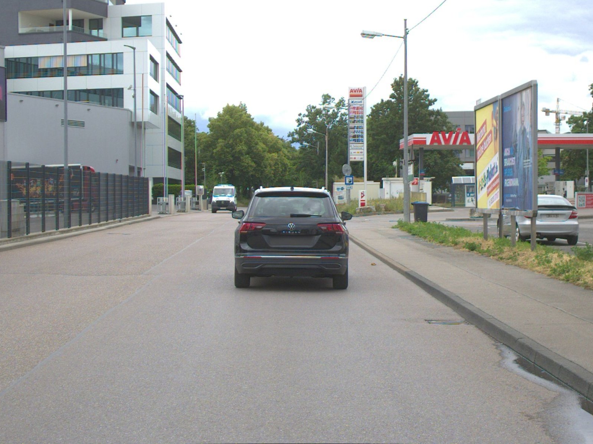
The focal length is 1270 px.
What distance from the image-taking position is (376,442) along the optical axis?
7.78m

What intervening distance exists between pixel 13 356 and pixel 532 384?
4658mm

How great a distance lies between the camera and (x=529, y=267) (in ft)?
77.1

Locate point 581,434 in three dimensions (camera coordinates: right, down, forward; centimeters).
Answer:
(186, 138, 829)

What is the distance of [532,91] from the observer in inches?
1068

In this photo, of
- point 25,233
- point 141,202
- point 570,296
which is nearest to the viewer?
point 570,296

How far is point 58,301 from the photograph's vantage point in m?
17.3

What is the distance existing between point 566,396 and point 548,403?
32cm

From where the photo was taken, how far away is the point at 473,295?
17.8 meters

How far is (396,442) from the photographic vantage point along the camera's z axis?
7887mm

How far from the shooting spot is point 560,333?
42.7ft

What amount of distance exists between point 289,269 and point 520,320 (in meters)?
5.18

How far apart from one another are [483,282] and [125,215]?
37821mm

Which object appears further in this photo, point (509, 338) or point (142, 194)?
point (142, 194)

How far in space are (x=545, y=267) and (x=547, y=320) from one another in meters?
8.79

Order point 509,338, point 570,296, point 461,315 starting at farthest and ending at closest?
point 570,296
point 461,315
point 509,338

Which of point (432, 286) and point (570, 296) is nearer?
point (570, 296)

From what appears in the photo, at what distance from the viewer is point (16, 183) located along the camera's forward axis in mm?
33821

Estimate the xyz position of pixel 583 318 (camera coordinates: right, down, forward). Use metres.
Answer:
(3.31, 1.10, 14.62)

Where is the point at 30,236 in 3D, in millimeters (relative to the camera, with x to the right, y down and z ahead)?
(-7388, 419, 35298)

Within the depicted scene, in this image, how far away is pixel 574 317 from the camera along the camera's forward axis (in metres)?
14.6

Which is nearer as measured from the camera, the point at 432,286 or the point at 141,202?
the point at 432,286

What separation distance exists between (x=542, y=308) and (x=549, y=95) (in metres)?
10.7
